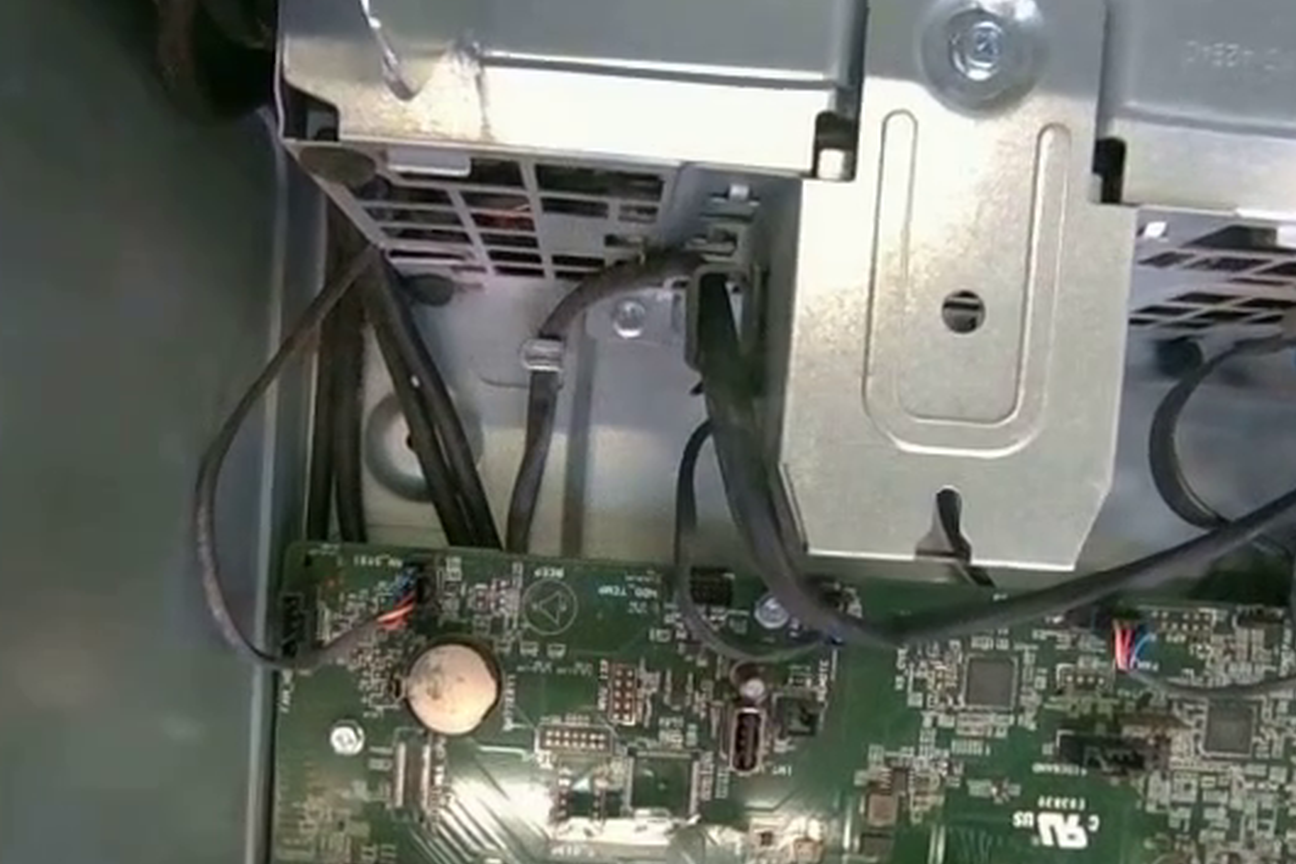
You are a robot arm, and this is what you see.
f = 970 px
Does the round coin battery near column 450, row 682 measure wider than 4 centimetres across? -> No
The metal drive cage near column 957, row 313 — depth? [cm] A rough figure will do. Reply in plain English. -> Seen from the camera, the metal drive cage near column 957, row 313 lies at a depth of 14 centimetres.
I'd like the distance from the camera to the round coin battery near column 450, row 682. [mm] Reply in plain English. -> Looking through the camera, the round coin battery near column 450, row 682 is about 215 millimetres away.
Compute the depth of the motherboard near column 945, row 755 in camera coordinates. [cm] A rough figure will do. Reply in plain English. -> In camera coordinates, the motherboard near column 945, row 755 has a depth of 23 centimetres.
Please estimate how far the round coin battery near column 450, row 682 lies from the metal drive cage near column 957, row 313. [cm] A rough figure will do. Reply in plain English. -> The actual distance between the round coin battery near column 450, row 682 and the metal drive cage near column 957, row 313 is close to 13 centimetres.
